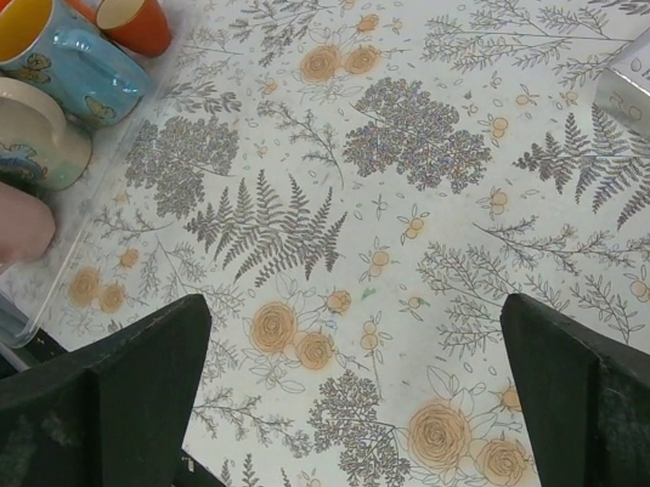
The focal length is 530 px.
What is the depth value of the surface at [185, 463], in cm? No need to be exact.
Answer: 40 centimetres.
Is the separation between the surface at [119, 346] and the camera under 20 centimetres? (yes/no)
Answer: Yes.
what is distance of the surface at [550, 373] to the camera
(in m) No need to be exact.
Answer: 0.11 metres.
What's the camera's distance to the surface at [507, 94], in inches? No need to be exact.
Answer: 15 inches.
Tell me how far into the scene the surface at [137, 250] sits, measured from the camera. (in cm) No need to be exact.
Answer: 50 centimetres.
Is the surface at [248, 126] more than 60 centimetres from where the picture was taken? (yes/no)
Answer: No.
